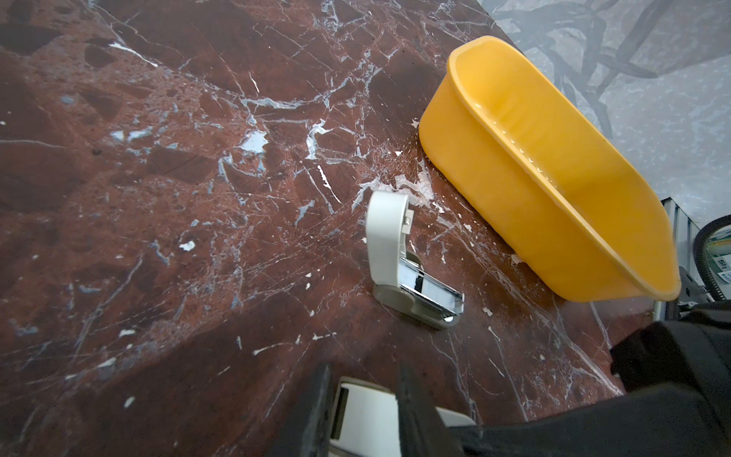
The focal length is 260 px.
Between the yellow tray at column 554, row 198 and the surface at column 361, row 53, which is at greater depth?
The surface at column 361, row 53 is farther.
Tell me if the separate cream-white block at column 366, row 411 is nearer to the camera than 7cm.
nope
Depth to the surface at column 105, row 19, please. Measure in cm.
Looks like 16.9cm.
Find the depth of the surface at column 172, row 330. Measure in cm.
About 11.8cm from the camera.
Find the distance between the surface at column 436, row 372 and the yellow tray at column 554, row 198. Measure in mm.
~135mm
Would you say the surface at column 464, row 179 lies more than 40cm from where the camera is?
nope
